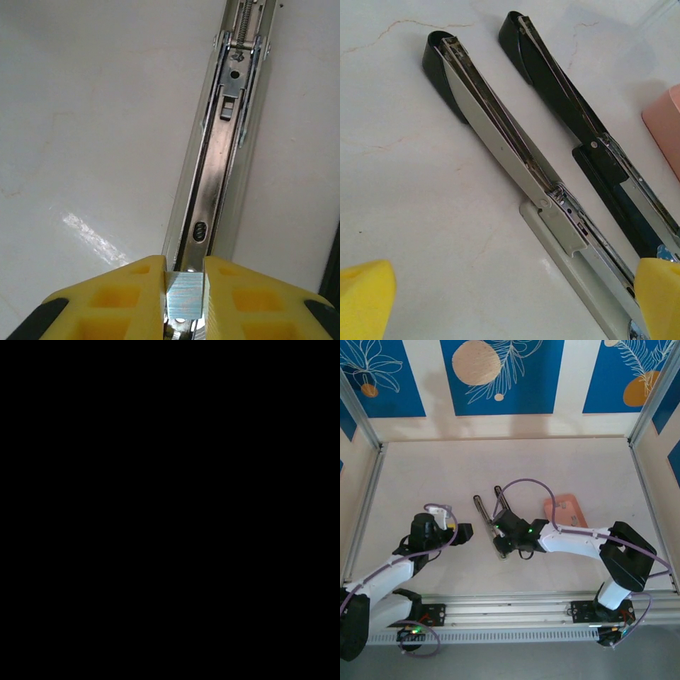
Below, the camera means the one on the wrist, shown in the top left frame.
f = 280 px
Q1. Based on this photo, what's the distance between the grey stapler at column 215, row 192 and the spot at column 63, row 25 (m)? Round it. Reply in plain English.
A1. The estimated distance from the spot at column 63, row 25 to the grey stapler at column 215, row 192 is 0.14 m.

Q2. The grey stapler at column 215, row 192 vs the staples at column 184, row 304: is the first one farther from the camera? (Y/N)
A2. Y

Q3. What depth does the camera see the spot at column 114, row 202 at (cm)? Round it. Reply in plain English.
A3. The spot at column 114, row 202 has a depth from the camera of 16 cm.

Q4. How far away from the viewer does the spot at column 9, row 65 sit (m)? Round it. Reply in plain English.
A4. The spot at column 9, row 65 appears at a camera distance of 0.18 m.

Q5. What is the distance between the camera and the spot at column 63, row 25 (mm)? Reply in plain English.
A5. Looking through the camera, the spot at column 63, row 25 is about 174 mm away.

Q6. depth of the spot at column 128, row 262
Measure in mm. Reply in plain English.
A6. The distance from the camera to the spot at column 128, row 262 is 155 mm.

